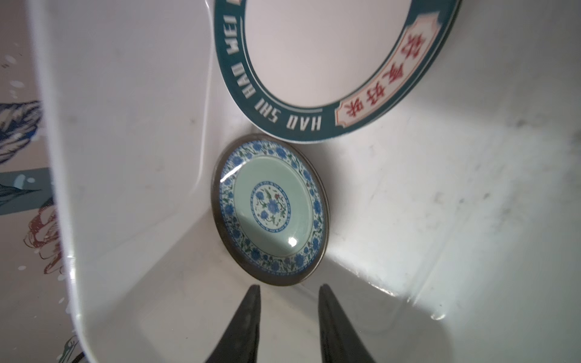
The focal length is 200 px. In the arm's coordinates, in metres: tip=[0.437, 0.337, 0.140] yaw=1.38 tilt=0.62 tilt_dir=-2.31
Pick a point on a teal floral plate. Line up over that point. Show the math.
Teal floral plate: at (271, 209)
Going straight down, the gripper lands at: (351, 218)
Offset right in the image ≈ -0.083 m
Offset up in the image ≈ -0.001 m
Image right, in the arm's axes = (cos(yaw), sin(yaw)) = (cos(1.38), sin(1.38)) = (0.190, 0.982)
Image up, in the arm's axes = (-sin(yaw), cos(yaw)) = (-0.982, 0.190)
Move = offset right × image right + offset up × image up = -0.083 × (0.190, 0.982) + (-0.001) × (-0.982, 0.190) = (-0.015, -0.082) m
Target = tip + move = (0.437, 0.337) + (-0.015, -0.082) = (0.422, 0.255) m
Length of the move = √((-0.015)² + (-0.082)²) = 0.083 m
Lined up before moving (within 0.02 m)? 0.083 ≥ 0.02, so no
